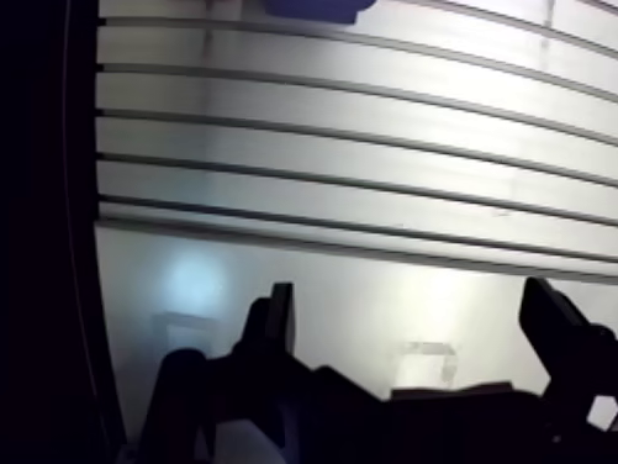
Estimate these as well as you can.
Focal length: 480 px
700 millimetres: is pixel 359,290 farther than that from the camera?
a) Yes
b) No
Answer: b) No
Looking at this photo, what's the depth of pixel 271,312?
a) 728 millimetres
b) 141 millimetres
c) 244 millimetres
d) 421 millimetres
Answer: b) 141 millimetres
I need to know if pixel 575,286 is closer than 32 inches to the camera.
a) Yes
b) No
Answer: a) Yes
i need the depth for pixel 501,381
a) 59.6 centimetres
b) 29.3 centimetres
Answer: a) 59.6 centimetres
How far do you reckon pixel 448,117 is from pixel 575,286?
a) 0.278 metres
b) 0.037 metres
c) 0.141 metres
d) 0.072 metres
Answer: a) 0.278 metres
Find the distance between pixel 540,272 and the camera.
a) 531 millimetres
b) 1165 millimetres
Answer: a) 531 millimetres
